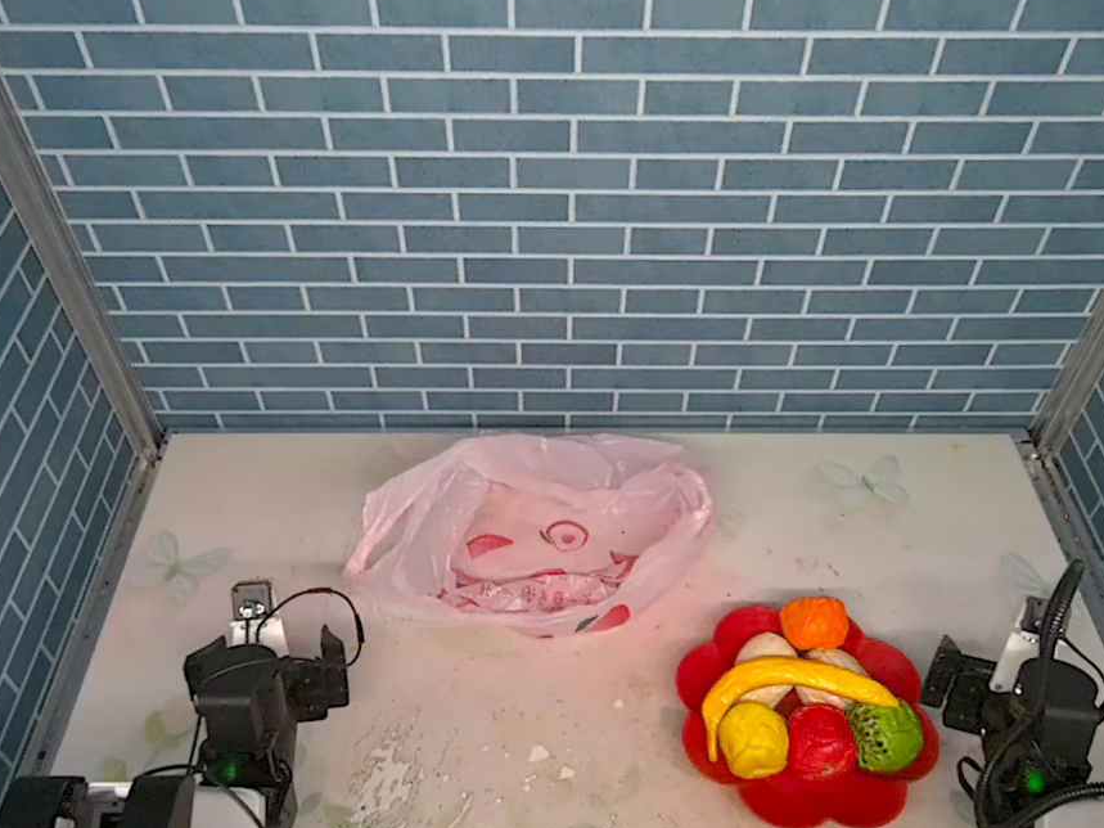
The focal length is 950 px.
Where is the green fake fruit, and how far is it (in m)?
(888, 738), 0.886 m
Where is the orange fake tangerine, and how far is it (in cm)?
(812, 622), 94.7 cm
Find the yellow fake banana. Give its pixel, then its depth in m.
(785, 671), 0.910 m
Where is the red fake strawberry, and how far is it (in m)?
(821, 745), 0.894 m
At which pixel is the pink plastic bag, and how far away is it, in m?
(540, 534), 1.131 m
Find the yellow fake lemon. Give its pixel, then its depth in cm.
(755, 739), 89.7 cm
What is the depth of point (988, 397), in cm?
123.4
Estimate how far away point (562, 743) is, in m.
0.960
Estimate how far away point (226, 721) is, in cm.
71.5
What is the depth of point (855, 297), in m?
1.111
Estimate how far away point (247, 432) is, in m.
1.280
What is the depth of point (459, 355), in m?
1.177
